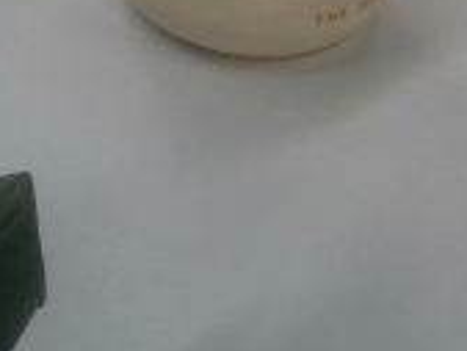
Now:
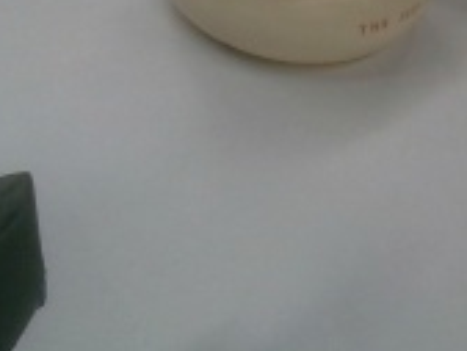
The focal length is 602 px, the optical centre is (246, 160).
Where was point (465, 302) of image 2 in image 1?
[431, 292]
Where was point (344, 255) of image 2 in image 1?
[307, 250]
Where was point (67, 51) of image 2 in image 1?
[24, 53]
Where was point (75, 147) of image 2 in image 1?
[32, 152]
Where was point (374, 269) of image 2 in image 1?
[338, 263]
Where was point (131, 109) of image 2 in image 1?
[89, 110]
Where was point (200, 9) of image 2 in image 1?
[157, 6]
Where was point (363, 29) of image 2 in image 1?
[323, 19]
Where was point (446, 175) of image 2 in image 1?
[411, 164]
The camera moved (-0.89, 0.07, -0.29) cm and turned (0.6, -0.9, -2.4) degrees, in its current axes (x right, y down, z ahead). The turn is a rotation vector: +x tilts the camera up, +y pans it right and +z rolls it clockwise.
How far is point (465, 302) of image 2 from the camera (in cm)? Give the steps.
Match in image 1: (431, 292)
Lens distortion: small
Without the rotation = (431, 292) rotated by (-0.6, 0.9, 2.4) degrees = (436, 307)
Disparity in x = 436 - 465 = -29 px
Pixels from centre = 436 - 246 = 190 px
Depth = (focal length × move right - pixels from centre × move ahead) / disparity = (602 × (-0.89) - 190 × (-0.29)) / (-29) = (-535.78 - (-55.1)) / (-29) = -480.68 / (-29) = 16.6 cm
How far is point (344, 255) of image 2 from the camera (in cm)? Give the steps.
Match in image 1: (307, 250)
Lens distortion: small
Without the rotation = (307, 250) rotated by (-0.6, 0.9, 2.4) degrees = (313, 259)
Disparity in x = 313 - 344 = -31 px
Pixels from centre = 313 - 246 = 67 px
Depth = (focal length × move right - pixels from centre × move ahead) / disparity = (602 × (-0.89) - 67 × (-0.29)) / (-31) = (-535.78 - (-19.43)) / (-31) = -516.35 / (-31) = 16.7 cm
